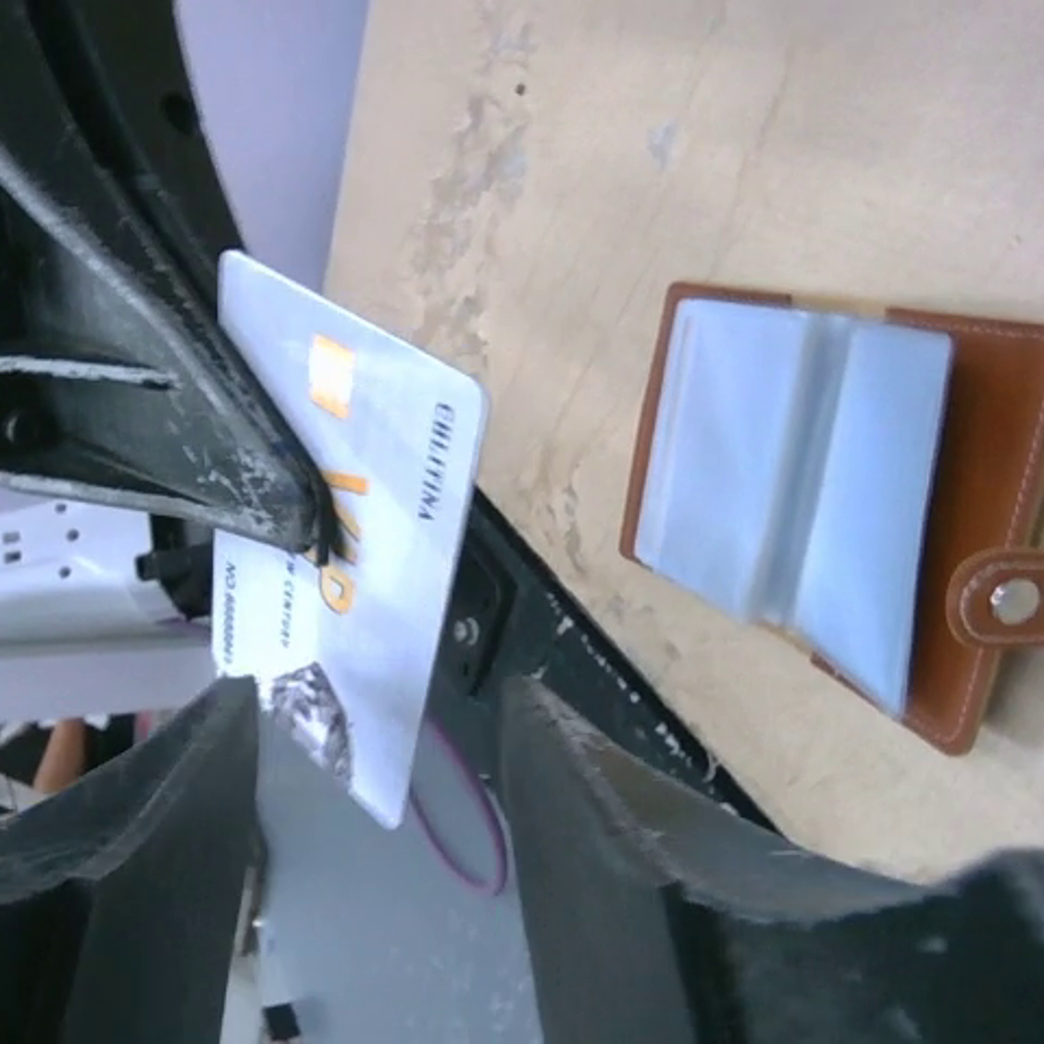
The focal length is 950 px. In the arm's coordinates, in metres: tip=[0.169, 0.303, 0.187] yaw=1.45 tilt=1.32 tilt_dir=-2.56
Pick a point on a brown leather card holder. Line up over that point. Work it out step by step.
Brown leather card holder: pixel (1016, 566)
Going straight down, the gripper lands at: (998, 661)
Gap right in the picture ≈ 0.005 m
Gap up in the picture ≈ 0.020 m
Picture right, in the arm's axes = (cos(yaw), sin(yaw)) = (cos(1.45), sin(1.45)) = (0.121, 0.993)
Picture up, in the arm's axes = (-sin(yaw), cos(yaw)) = (-0.993, 0.121)
Move = gap right × picture right + gap up × picture up = 0.005 × (0.121, 0.993) + 0.020 × (-0.993, 0.121) = (-0.019, 0.007) m
New position = tip + move = (0.169, 0.303) + (-0.019, 0.007) = (0.150, 0.310) m
Length of the move = √((-0.019)² + 0.007²) = 0.02025 m
Already lined up (within 0.02 m)? 0.02025 ≥ 0.02, so no
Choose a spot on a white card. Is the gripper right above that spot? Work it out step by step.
White card: pixel (331, 629)
Going straight down, the gripper lands at: (998, 661)
Gap right in the picture ≈ -0.006 m
Gap up in the picture ≈ 0.010 m
Picture right, in the arm's axes = (cos(yaw), sin(yaw)) = (cos(1.45), sin(1.45)) = (0.121, 0.993)
Picture up, in the arm's axes = (-sin(yaw), cos(yaw)) = (-0.993, 0.121)
Move = gap right × picture right + gap up × picture up = -0.006 × (0.121, 0.993) + 0.010 × (-0.993, 0.121) = (-0.011, -0.005) m
New position = tip + move = (0.169, 0.303) + (-0.011, -0.005) = (0.158, 0.298) m
Length of the move = √((-0.011)² + (-0.005)²) = 0.012 m
Lined up (within 0.02 m)? 0.012 < 0.02, so yes
